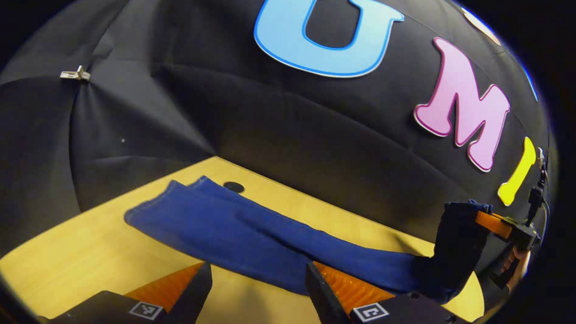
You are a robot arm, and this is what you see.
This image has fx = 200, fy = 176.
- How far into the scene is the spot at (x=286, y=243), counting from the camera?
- Approx. 328 millimeters
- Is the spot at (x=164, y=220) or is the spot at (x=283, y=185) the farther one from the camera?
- The spot at (x=283, y=185)
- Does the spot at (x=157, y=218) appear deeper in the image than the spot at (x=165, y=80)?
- Nope
